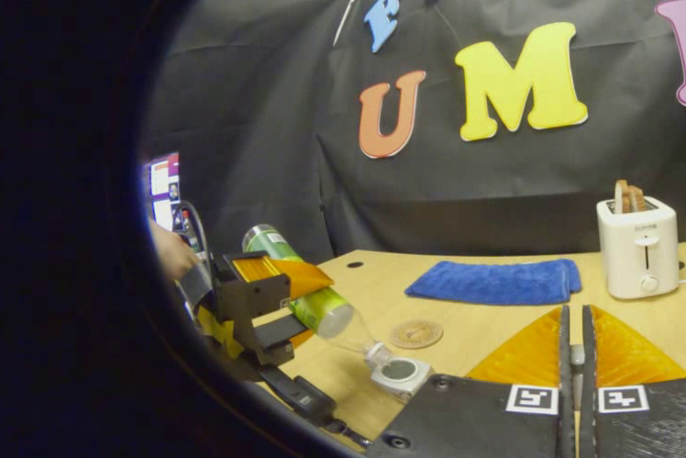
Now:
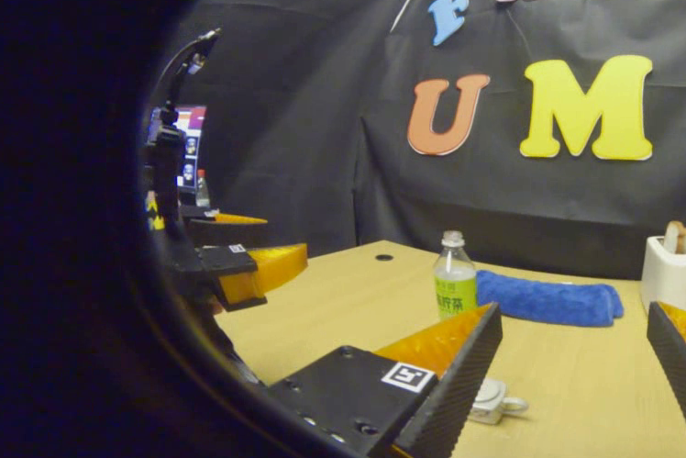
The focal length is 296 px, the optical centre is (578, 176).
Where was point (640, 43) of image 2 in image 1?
[562, 11]
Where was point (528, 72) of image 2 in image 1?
[458, 59]
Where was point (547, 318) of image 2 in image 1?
[501, 299]
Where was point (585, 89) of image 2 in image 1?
[513, 64]
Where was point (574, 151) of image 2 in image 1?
[511, 127]
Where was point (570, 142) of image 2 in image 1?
[506, 119]
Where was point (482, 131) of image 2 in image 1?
[424, 125]
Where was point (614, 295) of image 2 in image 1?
[572, 268]
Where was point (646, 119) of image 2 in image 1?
[576, 82]
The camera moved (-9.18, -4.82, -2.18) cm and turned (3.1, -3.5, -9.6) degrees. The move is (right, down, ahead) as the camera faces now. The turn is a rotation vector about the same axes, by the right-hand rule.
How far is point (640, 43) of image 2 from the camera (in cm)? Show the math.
Match in image 1: (562, 11)
Lens distortion: too large to triangulate
Estimated depth ≈ 73.3 cm
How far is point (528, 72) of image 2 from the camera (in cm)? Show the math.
Match in image 1: (458, 59)
Lens distortion: too large to triangulate
Estimated depth ≈ 81.2 cm
